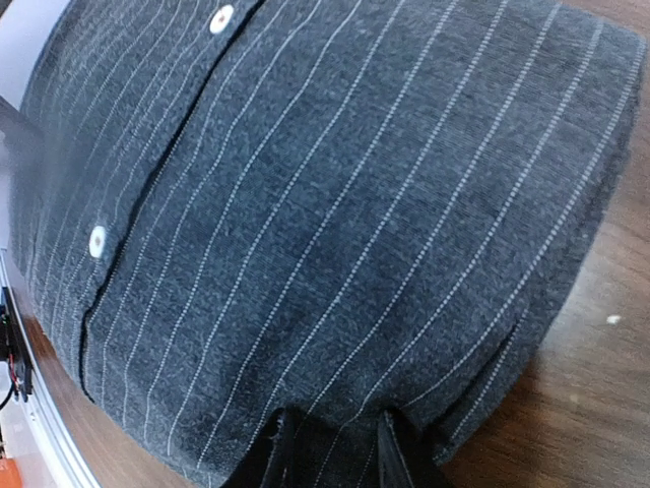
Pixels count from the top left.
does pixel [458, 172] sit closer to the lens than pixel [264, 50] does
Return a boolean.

True

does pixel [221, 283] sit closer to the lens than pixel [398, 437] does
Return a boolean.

False

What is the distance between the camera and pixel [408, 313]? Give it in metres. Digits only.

0.086

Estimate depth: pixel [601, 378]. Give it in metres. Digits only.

0.070

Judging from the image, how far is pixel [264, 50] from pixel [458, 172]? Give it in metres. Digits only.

0.075

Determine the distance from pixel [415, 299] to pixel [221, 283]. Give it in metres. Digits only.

0.058

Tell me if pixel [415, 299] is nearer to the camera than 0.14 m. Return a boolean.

True

